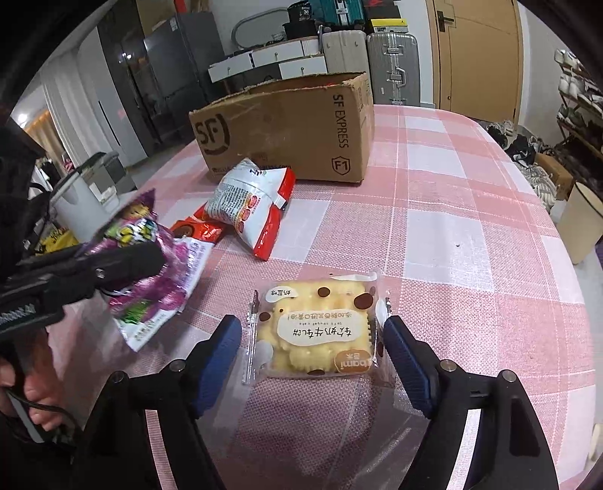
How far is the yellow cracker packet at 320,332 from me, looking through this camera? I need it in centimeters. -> 12.4 centimeters
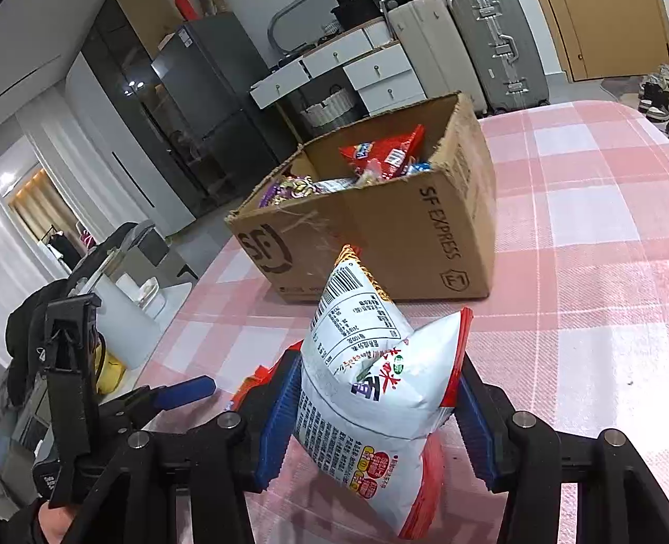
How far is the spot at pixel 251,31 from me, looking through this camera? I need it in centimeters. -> 192.3 centimeters
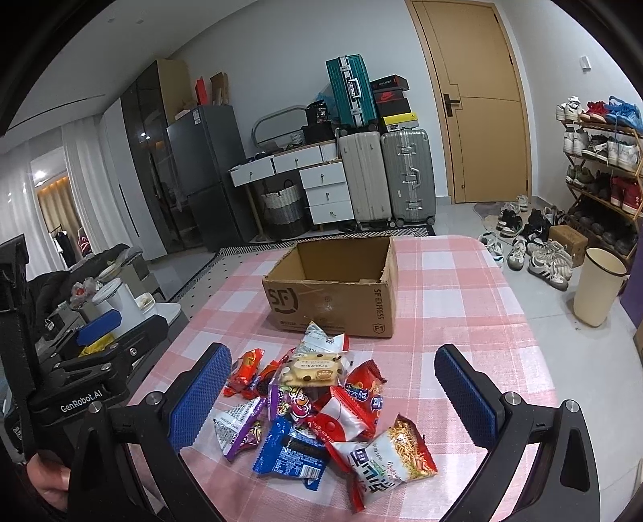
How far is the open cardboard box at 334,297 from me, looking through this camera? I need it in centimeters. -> 35.4 centimeters
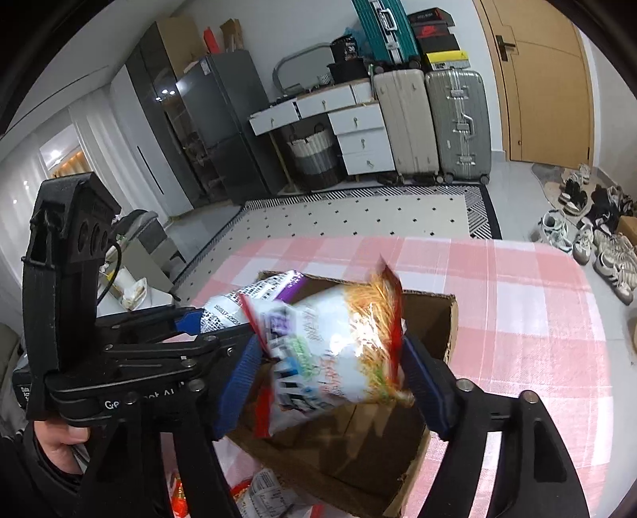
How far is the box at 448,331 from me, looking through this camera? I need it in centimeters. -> 14.7 centimeters
